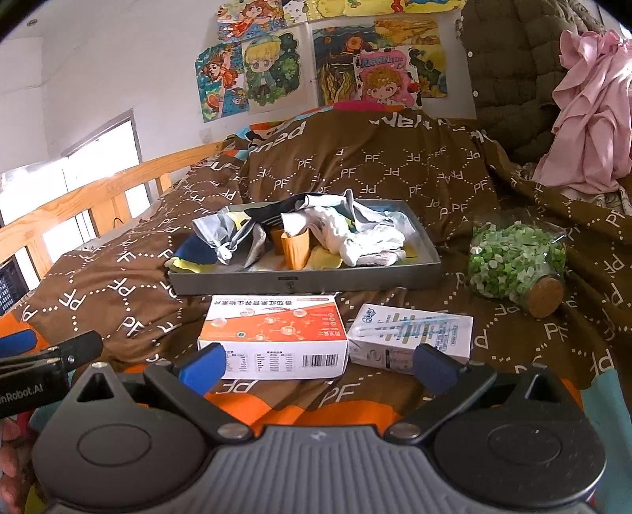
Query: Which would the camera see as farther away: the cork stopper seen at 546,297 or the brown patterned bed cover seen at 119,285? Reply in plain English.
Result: The brown patterned bed cover is more distant.
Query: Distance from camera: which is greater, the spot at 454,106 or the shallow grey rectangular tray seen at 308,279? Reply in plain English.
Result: That would be the spot at 454,106.
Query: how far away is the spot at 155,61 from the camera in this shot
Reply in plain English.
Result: I'd say 103.1 cm.
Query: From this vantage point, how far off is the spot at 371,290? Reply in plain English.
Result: It's about 34.2 cm away.
